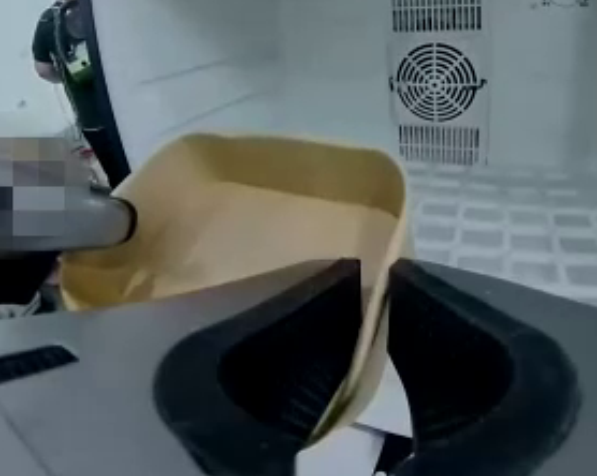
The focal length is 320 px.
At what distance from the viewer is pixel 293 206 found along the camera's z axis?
0.174m

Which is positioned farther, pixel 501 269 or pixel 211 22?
pixel 211 22

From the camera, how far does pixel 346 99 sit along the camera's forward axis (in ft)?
1.092

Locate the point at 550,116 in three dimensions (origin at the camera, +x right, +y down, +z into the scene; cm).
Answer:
(23.5, -9.7, 23.3)

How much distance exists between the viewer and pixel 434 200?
266mm

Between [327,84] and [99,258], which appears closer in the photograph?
[99,258]

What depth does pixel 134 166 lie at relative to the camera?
0.239 m

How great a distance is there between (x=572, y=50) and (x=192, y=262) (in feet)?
1.102

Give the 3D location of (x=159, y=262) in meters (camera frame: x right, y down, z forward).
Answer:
(-0.080, 0.017, 0.199)

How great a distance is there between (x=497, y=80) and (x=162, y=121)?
29.6 centimetres

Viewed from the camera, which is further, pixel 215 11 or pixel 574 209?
pixel 215 11

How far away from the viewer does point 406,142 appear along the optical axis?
0.329 m

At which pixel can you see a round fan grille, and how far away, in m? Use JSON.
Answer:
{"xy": [439, 80], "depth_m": 0.257}

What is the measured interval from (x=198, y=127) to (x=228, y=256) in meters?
0.143

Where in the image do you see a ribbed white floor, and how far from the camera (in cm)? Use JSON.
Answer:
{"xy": [535, 206], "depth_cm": 22.7}

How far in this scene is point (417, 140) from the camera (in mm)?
320

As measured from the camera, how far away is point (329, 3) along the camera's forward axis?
27.1 centimetres

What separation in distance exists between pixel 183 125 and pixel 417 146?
233mm

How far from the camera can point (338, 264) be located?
0.368 ft
